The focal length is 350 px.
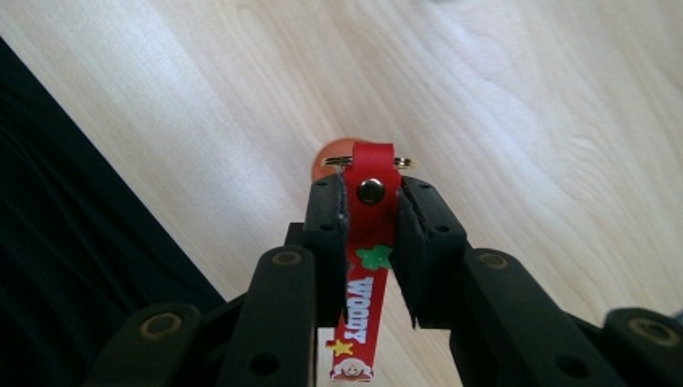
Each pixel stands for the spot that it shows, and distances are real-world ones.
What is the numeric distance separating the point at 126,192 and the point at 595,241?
36.5 cm

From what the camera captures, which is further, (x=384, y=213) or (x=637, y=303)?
(x=637, y=303)

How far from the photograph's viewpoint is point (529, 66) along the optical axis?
0.237 metres

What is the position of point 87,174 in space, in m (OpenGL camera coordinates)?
(-0.188, 0.013, -0.258)

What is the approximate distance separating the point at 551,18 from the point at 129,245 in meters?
0.345

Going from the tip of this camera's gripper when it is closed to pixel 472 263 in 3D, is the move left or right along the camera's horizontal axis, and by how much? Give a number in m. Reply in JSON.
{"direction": "right", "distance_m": 0.018}

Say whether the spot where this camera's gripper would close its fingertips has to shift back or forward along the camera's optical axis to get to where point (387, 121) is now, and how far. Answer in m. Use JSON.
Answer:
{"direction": "forward", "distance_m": 0.132}

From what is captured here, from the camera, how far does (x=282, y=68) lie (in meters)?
0.234

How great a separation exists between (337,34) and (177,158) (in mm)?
141

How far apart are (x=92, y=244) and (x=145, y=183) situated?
7.3 centimetres

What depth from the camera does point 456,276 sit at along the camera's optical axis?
0.076 meters

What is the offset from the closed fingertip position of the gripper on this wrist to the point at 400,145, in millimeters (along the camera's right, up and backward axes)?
(33, 40, -137)

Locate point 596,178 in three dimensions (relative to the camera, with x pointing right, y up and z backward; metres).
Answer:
(0.192, 0.011, -0.260)

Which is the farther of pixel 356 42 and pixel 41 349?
pixel 41 349

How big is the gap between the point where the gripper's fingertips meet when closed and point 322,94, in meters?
0.148

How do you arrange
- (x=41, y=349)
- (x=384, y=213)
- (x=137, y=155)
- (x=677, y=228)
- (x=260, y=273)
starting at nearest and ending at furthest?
(x=260, y=273)
(x=384, y=213)
(x=137, y=155)
(x=677, y=228)
(x=41, y=349)

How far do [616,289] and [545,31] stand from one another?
217 millimetres

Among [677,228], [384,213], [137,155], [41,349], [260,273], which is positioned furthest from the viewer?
[41,349]

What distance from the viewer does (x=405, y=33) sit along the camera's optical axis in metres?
0.229

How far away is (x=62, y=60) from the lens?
0.233m

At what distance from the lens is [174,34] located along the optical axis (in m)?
0.229

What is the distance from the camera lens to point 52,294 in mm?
289

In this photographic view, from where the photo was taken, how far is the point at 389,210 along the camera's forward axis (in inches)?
3.77

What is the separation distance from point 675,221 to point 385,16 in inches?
10.77

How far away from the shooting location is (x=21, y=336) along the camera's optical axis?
0.301 metres

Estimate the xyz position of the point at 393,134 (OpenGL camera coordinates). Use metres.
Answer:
(0.037, 0.041, -0.247)
